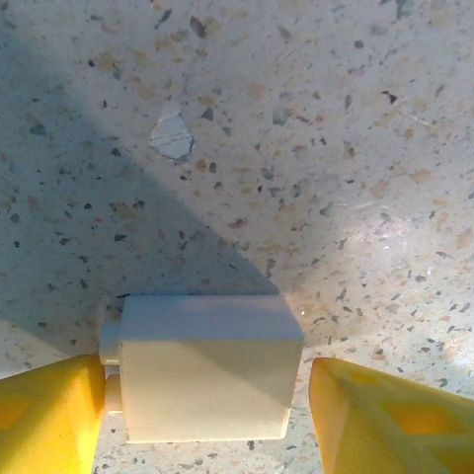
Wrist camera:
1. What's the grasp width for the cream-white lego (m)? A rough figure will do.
around 0.04 m
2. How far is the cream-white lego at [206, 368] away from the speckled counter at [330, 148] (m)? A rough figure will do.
around 0.05 m
